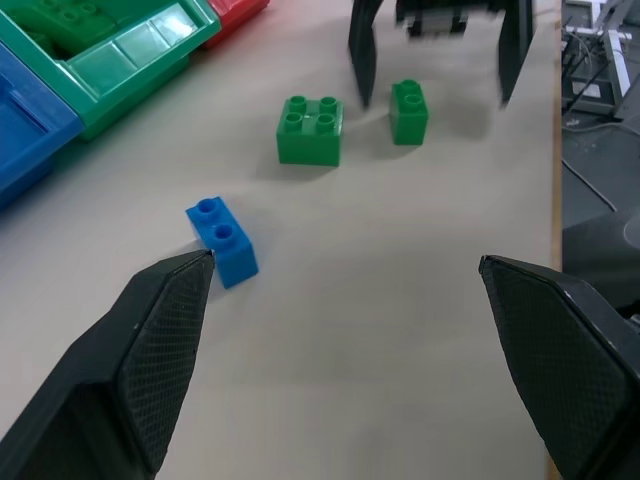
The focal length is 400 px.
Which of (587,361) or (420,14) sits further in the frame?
(420,14)

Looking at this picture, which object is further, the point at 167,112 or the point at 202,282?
the point at 167,112

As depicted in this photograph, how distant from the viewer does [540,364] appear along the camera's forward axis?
75 mm

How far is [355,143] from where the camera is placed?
0.22 metres

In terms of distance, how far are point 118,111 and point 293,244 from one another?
14.3cm

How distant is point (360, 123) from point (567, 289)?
0.588 feet

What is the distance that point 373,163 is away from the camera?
20.9 centimetres

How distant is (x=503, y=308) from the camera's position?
0.09 metres

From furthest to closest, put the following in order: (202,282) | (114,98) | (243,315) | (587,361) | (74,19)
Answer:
(74,19) > (114,98) > (243,315) > (202,282) > (587,361)

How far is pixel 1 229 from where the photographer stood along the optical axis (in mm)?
183

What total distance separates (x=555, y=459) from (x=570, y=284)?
0.03m

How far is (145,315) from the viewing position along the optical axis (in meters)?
0.07

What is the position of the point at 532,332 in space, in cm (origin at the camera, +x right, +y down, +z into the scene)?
(4.3, 1.8, 7.8)

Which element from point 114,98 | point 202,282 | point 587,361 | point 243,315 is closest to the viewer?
point 587,361

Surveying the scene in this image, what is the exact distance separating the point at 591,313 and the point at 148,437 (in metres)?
0.08

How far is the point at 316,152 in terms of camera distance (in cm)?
20.5

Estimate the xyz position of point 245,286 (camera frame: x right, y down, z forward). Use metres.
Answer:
(-0.030, 0.019, 0.162)

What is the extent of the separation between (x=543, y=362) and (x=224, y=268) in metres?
0.11

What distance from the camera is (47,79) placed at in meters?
0.18

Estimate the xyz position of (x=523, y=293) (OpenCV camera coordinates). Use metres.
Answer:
(0.043, 0.011, 0.082)

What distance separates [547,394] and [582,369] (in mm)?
12

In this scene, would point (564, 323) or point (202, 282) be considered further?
point (202, 282)

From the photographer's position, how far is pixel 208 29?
0.26 metres
